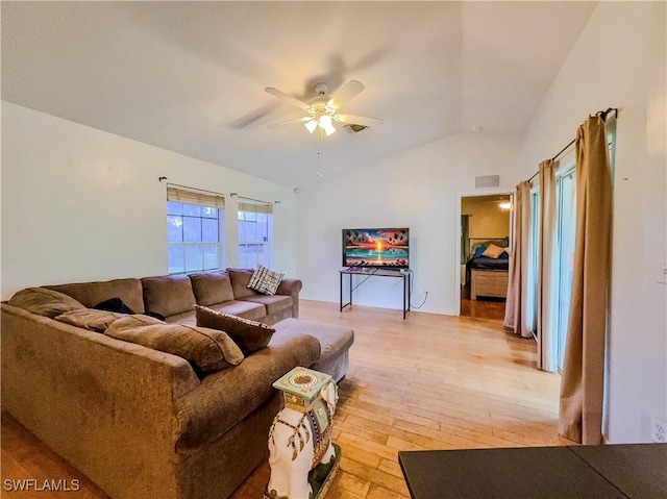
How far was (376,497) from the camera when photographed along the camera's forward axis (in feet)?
4.58

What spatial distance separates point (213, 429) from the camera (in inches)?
46.3

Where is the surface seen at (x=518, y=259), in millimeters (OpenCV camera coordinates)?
(2518, 142, 3805)

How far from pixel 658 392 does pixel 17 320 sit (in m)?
3.58

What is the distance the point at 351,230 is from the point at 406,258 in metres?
1.11

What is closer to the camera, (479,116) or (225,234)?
(479,116)

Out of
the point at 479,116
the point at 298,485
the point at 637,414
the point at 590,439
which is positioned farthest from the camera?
the point at 479,116

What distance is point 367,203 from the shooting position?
529 centimetres

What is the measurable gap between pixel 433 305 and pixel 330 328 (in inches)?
112

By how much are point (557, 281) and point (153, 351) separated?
3391 millimetres

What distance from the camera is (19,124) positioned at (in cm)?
232

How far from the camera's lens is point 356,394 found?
2338mm

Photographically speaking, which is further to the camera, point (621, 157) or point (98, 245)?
point (98, 245)

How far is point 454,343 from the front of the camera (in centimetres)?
348

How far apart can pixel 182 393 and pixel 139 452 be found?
1.35ft

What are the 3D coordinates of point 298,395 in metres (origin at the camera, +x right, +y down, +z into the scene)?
(-0.16, 0.66, 1.26)

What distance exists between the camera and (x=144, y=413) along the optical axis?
1166mm

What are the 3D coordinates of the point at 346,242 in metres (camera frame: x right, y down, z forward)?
(0.24, -0.13, 5.13)

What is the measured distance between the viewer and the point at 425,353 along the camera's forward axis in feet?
10.4

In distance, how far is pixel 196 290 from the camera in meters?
3.41

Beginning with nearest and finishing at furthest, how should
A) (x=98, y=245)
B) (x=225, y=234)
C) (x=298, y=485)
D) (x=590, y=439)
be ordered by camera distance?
1. (x=298, y=485)
2. (x=590, y=439)
3. (x=98, y=245)
4. (x=225, y=234)

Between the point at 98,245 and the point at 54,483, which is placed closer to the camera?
the point at 54,483

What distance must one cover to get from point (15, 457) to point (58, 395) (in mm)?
570
